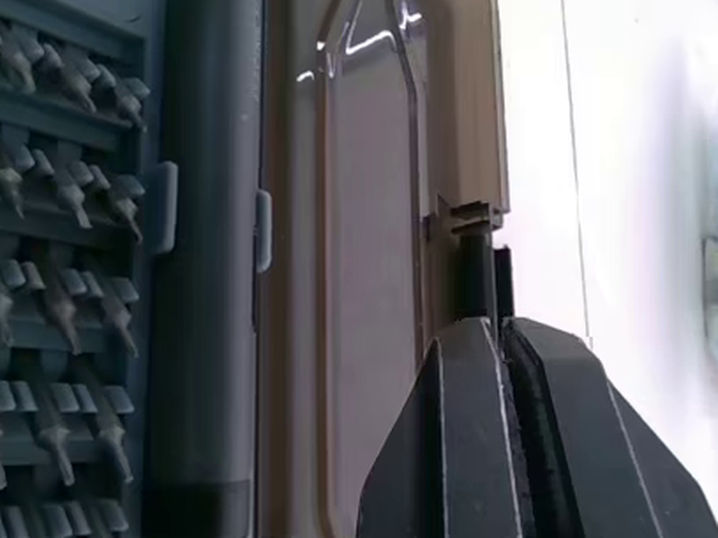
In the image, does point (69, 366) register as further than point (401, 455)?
Yes

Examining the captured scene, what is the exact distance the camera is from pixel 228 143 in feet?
0.436

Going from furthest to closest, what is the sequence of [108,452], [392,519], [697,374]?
[697,374], [108,452], [392,519]

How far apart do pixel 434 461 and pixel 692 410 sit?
358mm

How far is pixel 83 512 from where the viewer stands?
11.1 cm

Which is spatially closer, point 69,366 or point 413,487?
point 413,487

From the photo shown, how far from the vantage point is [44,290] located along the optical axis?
11.8cm

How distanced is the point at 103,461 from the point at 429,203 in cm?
12.0

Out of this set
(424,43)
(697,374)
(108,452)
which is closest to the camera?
(108,452)

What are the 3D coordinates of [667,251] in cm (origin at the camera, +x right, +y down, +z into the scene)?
(17.1, -1.0, 37.8)

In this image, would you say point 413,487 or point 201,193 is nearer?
point 413,487

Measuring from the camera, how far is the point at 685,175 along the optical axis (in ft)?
1.330

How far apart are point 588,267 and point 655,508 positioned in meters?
0.290

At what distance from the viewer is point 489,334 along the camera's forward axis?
8.8 centimetres

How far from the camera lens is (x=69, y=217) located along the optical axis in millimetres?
122

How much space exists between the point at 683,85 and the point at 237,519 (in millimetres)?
414

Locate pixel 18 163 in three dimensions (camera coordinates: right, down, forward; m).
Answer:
(-0.056, -0.017, 0.118)

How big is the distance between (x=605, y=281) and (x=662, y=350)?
0.181 ft

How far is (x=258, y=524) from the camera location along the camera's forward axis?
13.4 cm

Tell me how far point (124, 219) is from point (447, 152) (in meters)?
0.109

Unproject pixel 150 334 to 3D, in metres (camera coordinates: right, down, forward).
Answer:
(-0.036, 0.012, 0.124)

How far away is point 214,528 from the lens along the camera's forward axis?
0.115m

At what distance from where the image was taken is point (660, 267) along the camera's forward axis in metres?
0.372
